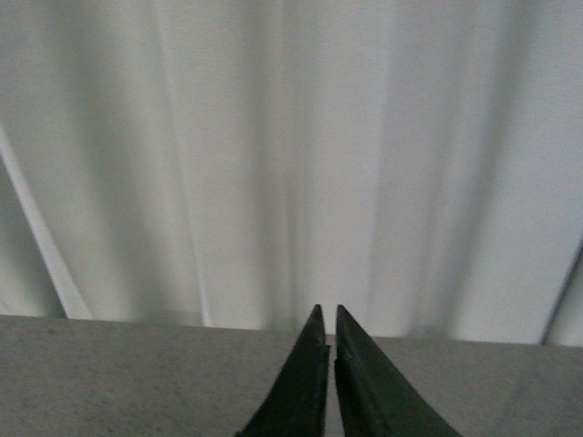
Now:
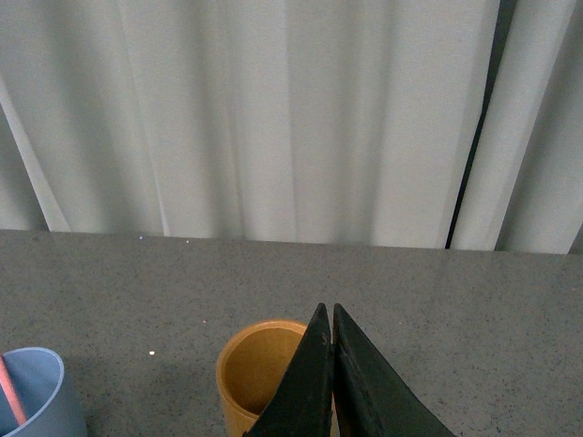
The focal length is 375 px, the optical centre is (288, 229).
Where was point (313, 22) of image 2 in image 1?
[414, 90]
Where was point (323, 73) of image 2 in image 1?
[420, 150]
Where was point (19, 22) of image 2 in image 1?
[38, 91]
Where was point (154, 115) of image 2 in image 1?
[201, 198]
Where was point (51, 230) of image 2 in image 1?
[69, 317]
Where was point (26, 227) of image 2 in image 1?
[41, 314]
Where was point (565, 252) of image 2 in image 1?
out of view
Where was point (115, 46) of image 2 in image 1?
[154, 114]
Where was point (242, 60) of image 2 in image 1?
[317, 134]
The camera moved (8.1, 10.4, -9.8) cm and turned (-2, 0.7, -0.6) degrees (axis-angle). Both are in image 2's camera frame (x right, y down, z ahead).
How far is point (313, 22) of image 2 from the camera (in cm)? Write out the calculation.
In image 1: (414, 90)
Lens distortion: small
Corrected for the turn = (414, 90) rotated by (2, -0.7, 0.6) degrees = (412, 77)
Shift in x = 412 − 313 = 99 px
Pixels from centre = 412 − 288 = 124 px
Depth = (focal length × move right − pixels from centre × move ahead) ÷ shift = (375 × 8.1 − 124 × (-9.8)) ÷ 99 = (3037.5 − (-1215.2)) ÷ 99 = 4252.7 ÷ 99 = 43.0 cm
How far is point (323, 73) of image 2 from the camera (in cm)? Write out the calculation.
In image 1: (420, 150)
Lens distortion: small
Corrected for the turn = (420, 150) rotated by (2, -0.7, 0.6) degrees = (417, 138)
Shift in x = 417 − 323 = 94 px
Pixels from centre = 417 − 288 = 129 px
Depth = (focal length × move right − pixels from centre × move ahead) ÷ shift = (375 × 8.1 − 129 × (-9.8)) ÷ 94 = (3037.5 − (-1264.2)) ÷ 94 = 4301.7 ÷ 94 = 45.8 cm
